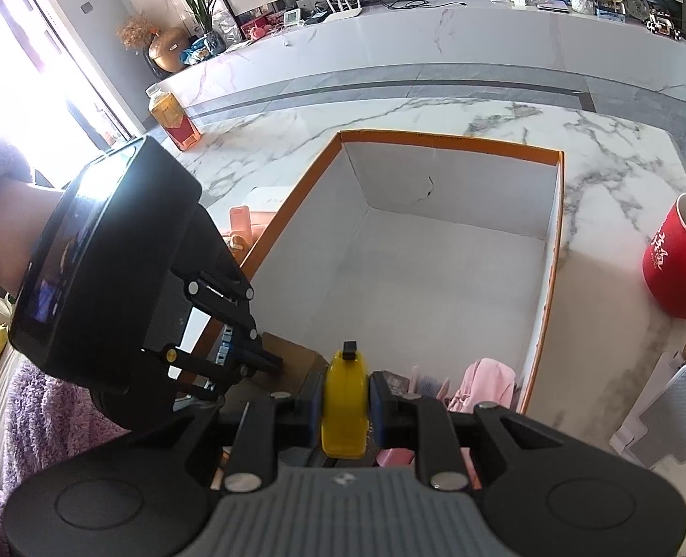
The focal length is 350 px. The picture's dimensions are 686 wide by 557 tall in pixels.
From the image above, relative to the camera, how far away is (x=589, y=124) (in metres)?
0.398

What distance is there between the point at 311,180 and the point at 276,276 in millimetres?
93

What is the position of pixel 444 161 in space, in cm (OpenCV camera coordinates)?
(9.2, -10.8, 30.3)

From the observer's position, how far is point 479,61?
1358 millimetres

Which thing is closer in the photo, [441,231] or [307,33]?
[441,231]

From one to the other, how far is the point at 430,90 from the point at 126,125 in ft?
8.047

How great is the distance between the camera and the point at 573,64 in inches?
44.03

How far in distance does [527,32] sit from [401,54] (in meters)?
0.646

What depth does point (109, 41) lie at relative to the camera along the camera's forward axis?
1776 mm

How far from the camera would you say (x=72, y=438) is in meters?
0.244

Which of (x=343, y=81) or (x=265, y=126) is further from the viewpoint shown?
(x=343, y=81)

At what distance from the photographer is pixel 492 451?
6.6 centimetres

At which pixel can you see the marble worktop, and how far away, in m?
(602,135), 0.380 m

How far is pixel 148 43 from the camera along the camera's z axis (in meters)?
1.891

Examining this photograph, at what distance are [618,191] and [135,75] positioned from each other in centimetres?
305.8

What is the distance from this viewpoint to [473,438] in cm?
7.9

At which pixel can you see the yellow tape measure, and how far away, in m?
(344, 403), 0.125 m

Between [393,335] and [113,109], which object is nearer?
[393,335]

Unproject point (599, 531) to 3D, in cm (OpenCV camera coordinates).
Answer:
(4.1, 3.9, 3.3)
